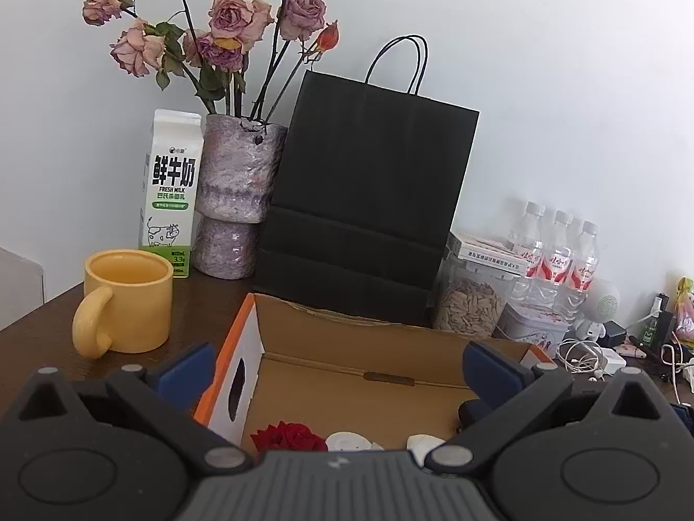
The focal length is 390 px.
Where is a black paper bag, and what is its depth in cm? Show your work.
Pixel: (369, 181)
Endpoints: (284, 149), (458, 195)
Apparent size = √((458 − 284)² + (195 − 149)²) = 180 px
Real size ≈ 25.0 cm
Depth = focal length × real size / apparent size = 390 × 25.0 / 180 = 54.2 cm
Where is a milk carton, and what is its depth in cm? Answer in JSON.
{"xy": [173, 160], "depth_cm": 47.7}
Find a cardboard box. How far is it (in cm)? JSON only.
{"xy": [329, 372], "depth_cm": 39.9}
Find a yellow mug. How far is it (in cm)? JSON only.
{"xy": [123, 313], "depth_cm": 31.8}
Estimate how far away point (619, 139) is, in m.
0.582
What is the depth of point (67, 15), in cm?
57.7
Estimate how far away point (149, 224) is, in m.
0.488
